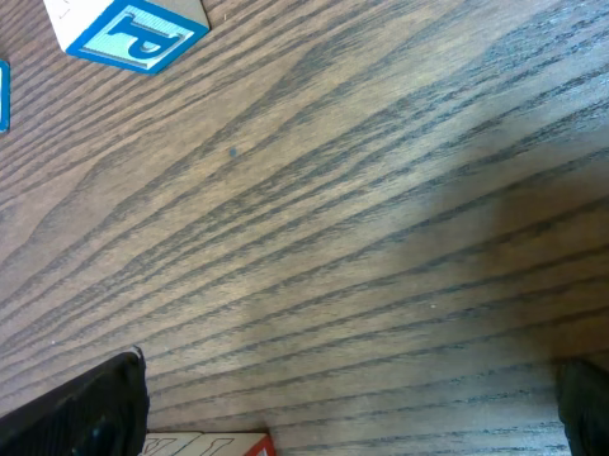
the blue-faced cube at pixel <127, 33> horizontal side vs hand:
left
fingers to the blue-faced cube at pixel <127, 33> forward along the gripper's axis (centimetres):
5.5
